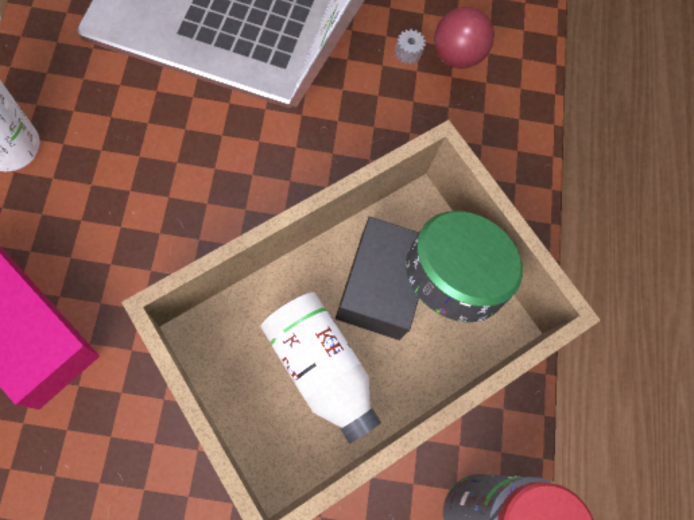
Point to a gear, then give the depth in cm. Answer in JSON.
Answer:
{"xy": [410, 46], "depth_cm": 62.0}

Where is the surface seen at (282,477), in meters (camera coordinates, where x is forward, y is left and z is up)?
(0.503, 0.051, -0.172)

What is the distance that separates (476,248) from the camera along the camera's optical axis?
488mm

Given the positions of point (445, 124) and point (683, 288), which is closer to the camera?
point (445, 124)

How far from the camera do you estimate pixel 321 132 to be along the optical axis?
23.72 inches

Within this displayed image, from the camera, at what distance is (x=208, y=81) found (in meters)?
0.603

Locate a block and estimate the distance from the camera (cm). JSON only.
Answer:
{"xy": [4, 321], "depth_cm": 47.0}

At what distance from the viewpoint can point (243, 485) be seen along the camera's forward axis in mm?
431

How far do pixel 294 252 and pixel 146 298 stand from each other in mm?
146

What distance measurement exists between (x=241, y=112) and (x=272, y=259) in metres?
0.153

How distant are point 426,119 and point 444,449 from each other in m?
0.306

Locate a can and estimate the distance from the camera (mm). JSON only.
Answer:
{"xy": [464, 266], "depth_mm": 476}

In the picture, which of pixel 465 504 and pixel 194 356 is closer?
pixel 465 504

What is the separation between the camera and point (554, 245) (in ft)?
1.946

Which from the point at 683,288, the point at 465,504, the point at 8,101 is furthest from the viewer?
the point at 683,288

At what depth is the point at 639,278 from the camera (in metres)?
1.459

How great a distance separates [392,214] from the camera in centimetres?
58.2

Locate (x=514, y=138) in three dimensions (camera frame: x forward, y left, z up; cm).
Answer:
(62.3, -16.1, 11.8)

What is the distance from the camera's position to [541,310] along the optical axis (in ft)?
1.783

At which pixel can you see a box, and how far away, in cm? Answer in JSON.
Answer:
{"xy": [380, 282], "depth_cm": 51.2}

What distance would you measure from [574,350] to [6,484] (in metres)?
1.179
